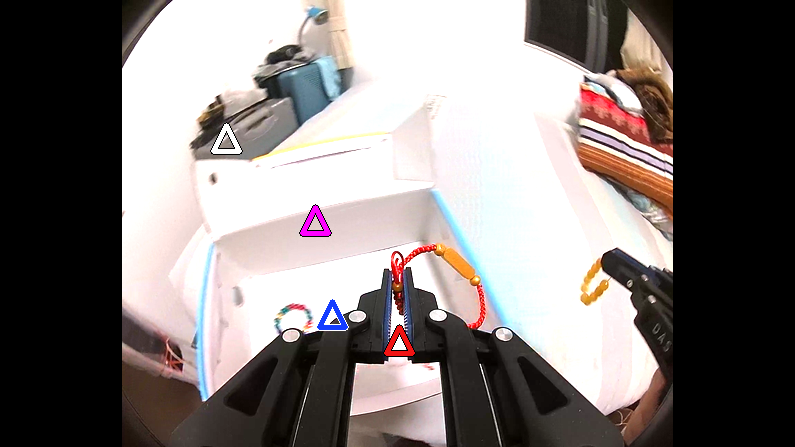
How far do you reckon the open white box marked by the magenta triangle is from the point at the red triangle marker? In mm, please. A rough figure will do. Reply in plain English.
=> Straight line: 198 millimetres.
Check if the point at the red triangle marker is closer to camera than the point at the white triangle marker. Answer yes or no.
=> Yes.
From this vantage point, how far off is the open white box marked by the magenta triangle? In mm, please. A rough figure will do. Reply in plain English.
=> Depth: 266 millimetres.
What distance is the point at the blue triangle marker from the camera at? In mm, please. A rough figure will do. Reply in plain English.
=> It's about 281 millimetres away.
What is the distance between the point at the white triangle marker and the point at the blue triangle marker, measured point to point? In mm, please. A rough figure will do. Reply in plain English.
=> 667 millimetres or so.
